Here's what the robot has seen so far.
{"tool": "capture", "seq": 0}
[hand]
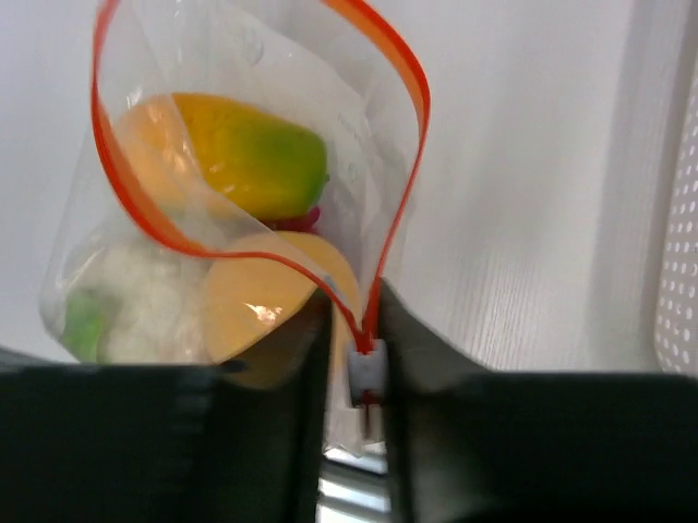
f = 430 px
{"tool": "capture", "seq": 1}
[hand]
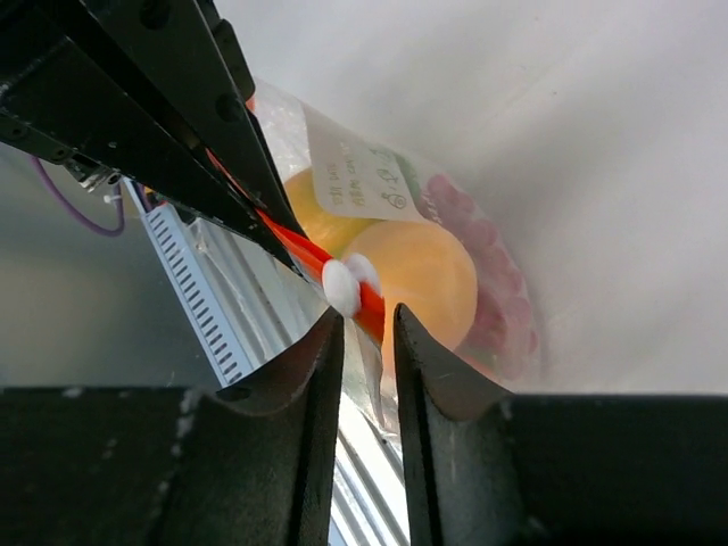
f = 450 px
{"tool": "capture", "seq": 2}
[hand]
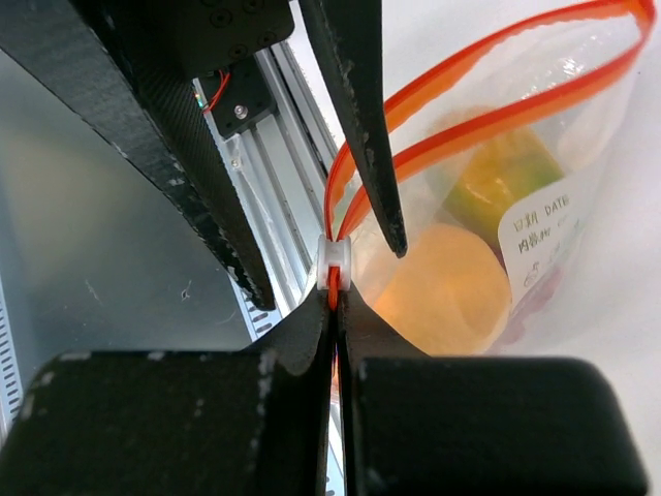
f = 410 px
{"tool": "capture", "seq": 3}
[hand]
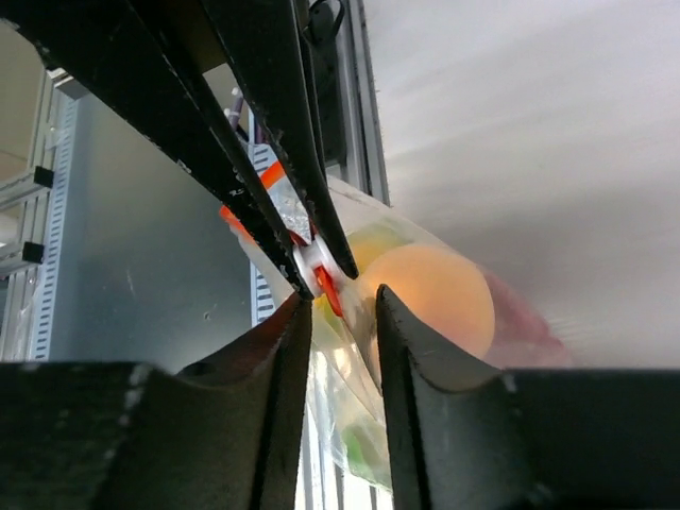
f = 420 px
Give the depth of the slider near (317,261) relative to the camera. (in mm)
136
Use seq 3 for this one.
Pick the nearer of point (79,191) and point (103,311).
point (103,311)
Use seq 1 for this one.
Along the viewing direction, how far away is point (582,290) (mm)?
325
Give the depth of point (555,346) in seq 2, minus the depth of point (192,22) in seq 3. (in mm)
222
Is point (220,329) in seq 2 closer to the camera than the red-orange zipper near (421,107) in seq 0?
Nope
